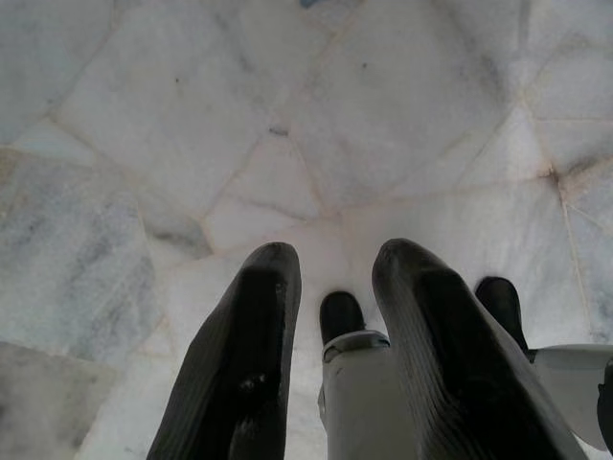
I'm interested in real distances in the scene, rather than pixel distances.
the spot at pixel column 40, row 172 distance from the spot at pixel column 103, row 311: 268 mm
the spot at pixel column 505, row 80 z-depth: 647 mm
estimated depth of the spot at pixel column 579, row 131: 646 mm
lens-to-spot at pixel column 77, row 96 distance: 674 mm
the spot at pixel column 103, row 311 distance from viewpoint: 666 mm
estimated depth of the spot at pixel column 40, row 172: 675 mm
the spot at pixel column 505, row 80 to the spot at pixel column 77, row 96 dist: 732 mm
depth to the spot at pixel column 100, row 282: 668 mm
